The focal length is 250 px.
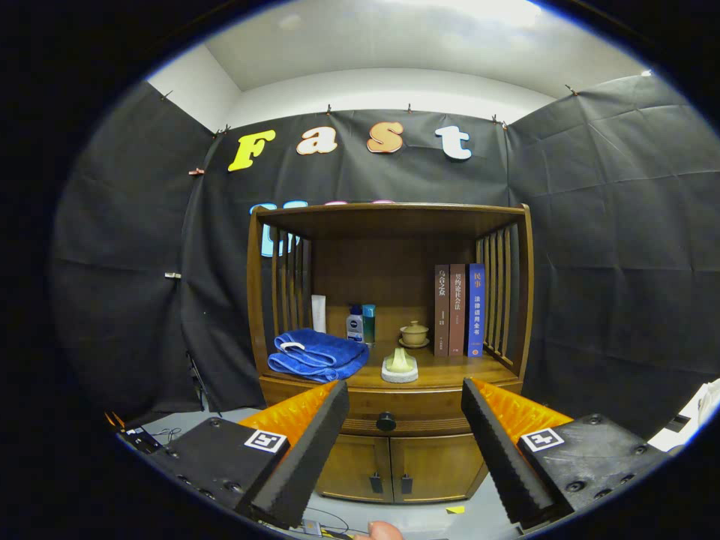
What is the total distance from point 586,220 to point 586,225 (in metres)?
0.025

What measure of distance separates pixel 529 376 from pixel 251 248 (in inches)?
48.93

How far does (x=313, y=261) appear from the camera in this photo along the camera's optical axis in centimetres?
80.2

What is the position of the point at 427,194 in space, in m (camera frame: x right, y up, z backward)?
(0.321, 0.438, -1.146)

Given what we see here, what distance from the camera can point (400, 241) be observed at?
755mm

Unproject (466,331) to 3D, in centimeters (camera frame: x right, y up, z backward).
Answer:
(25.8, -17.7, -54.9)

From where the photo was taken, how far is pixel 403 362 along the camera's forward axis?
0.437 metres

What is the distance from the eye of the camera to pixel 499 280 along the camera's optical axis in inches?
20.21

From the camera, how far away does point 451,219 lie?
482 mm

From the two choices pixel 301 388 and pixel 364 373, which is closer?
pixel 301 388

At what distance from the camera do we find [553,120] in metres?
0.732

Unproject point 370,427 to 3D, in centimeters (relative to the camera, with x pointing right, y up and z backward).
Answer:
(0.2, -34.6, -38.4)

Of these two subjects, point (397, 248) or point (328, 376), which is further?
point (397, 248)

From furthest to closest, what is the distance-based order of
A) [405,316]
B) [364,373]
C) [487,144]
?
[487,144], [405,316], [364,373]

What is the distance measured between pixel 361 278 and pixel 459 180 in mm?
846

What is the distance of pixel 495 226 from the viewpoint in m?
0.494

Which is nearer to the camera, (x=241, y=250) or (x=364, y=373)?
(x=364, y=373)

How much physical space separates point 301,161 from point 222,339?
1.196 meters

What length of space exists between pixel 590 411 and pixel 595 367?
23.0 cm

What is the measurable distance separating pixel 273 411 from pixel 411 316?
67.8cm

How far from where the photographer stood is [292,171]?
3.995ft

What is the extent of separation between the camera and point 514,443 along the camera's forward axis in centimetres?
5.3

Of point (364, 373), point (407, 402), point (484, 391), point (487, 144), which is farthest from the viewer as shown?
point (487, 144)
